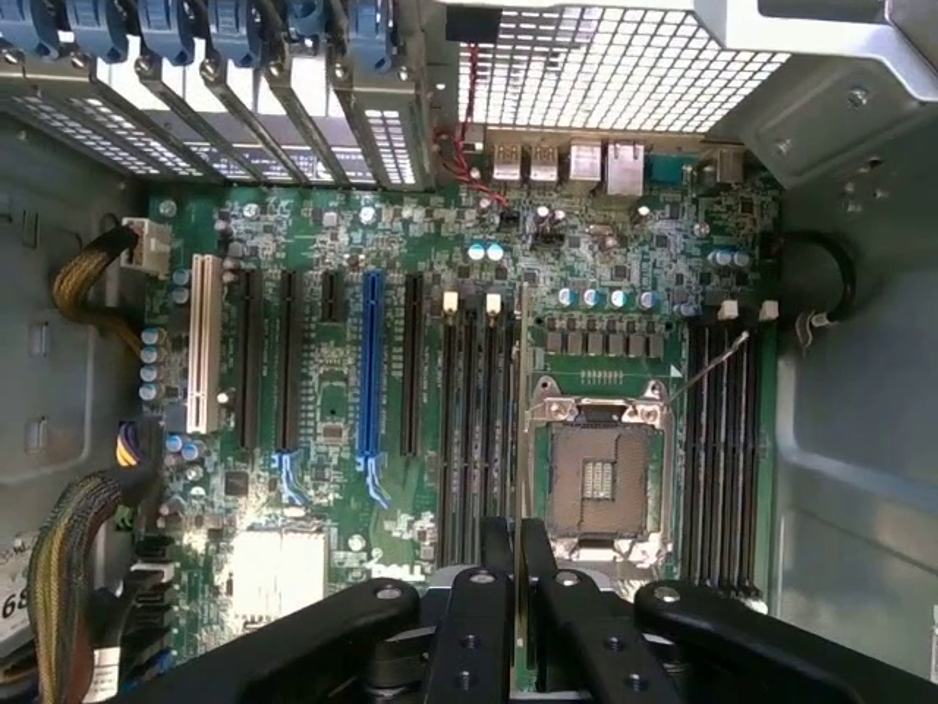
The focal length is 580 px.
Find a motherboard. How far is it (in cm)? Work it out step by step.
Location: (378, 373)
Edge pixels: (164, 424), (773, 388)
Size in the image = sqrt((773 - 164)**2 + (424 - 388)**2) = 610 px
Physical size ~ 30.8 cm
Depth = focal length * physical size / size in the image = 580 * 30.8 / 610 = 29.3 cm
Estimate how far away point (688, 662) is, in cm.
9.5
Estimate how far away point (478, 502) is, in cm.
29.0
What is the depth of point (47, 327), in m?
0.232
